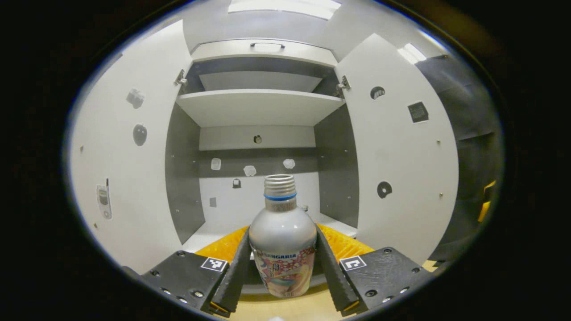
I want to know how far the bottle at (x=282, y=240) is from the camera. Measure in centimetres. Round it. 9 cm
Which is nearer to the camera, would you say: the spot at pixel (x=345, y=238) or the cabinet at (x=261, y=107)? The spot at pixel (x=345, y=238)
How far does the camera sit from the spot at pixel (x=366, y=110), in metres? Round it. 0.28 m
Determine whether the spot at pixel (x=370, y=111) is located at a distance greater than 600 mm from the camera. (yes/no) No
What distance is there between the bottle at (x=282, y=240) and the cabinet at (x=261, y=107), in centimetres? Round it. 40 cm
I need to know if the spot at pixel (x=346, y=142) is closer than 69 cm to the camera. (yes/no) Yes
